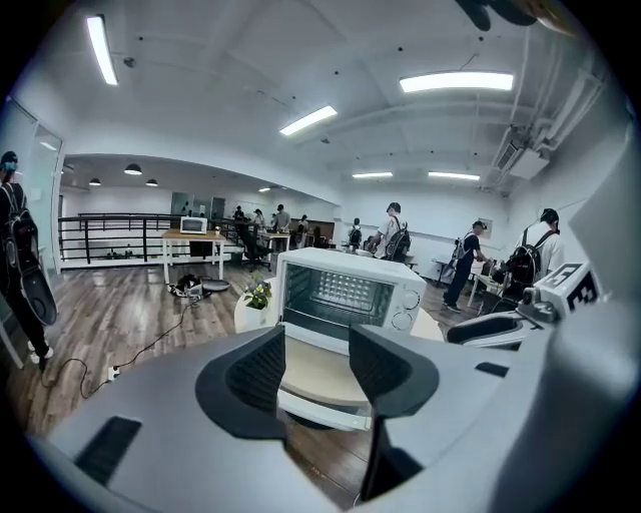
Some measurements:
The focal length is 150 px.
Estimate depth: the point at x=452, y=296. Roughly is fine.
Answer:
231 cm
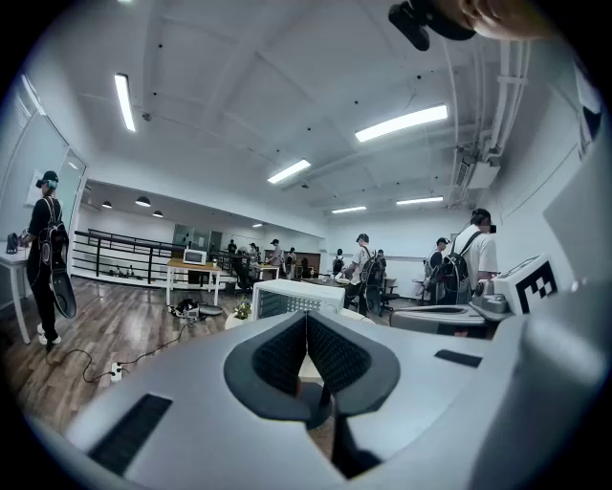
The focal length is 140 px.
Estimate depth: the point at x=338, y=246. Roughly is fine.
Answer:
573 cm
